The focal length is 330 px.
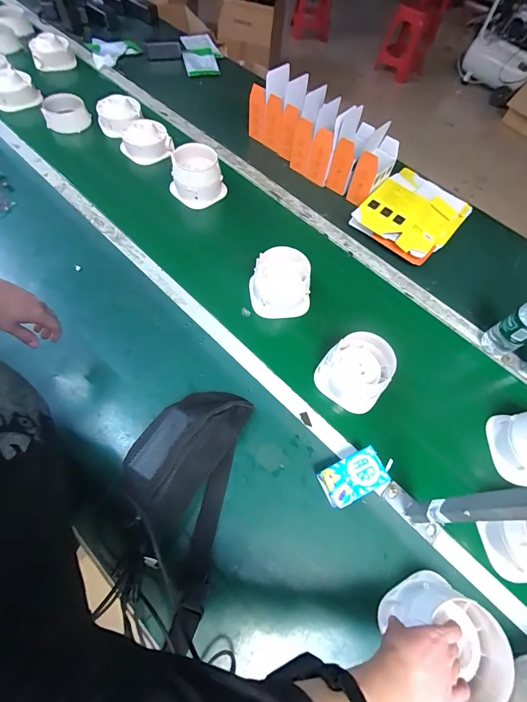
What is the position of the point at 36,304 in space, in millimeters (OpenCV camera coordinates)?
(-342, -69, 490)

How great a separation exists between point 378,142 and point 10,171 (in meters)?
0.970

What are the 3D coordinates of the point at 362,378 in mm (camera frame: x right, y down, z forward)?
(196, 54, 644)

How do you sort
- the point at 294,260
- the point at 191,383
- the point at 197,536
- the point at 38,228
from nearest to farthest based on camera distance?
the point at 197,536 < the point at 191,383 < the point at 294,260 < the point at 38,228

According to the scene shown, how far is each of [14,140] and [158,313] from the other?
71.5 centimetres

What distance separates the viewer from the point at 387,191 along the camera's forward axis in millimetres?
881

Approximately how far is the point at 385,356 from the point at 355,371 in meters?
0.069

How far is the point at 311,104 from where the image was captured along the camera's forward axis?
871 millimetres

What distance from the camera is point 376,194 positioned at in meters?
0.873

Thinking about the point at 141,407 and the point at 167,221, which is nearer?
the point at 141,407

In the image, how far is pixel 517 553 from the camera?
1.702ft

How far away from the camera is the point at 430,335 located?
2.492ft

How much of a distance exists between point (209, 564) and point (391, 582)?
0.295m

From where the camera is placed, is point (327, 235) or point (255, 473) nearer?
point (255, 473)

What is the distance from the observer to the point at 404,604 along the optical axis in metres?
0.492

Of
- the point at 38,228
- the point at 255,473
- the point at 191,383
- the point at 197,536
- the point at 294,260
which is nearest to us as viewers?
the point at 197,536

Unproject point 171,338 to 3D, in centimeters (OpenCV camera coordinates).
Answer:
(-19.6, -2.6, 69.3)

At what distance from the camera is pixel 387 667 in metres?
0.348

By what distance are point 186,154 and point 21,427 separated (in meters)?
0.819

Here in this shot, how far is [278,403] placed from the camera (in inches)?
25.55

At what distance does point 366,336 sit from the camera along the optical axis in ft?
2.134

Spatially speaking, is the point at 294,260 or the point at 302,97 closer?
the point at 294,260

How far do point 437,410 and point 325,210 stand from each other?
23.31 inches
